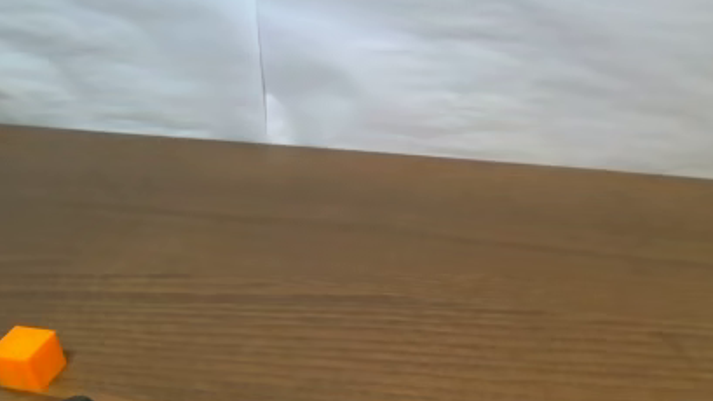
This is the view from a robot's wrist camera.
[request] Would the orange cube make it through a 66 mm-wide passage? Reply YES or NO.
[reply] YES
